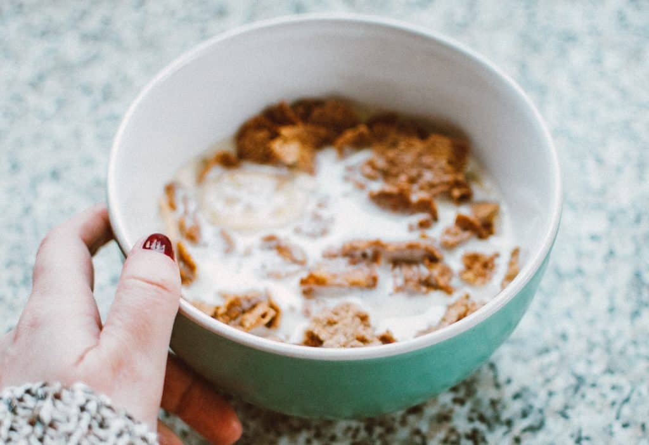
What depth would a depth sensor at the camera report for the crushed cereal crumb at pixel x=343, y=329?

The depth is 337 mm.

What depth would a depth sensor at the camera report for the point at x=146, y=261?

The depth is 309 mm.

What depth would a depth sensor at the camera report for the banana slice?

The depth is 384 mm.

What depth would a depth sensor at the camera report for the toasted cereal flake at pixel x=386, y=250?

The depth is 363 mm.

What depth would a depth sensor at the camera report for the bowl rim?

The depth is 302 mm.

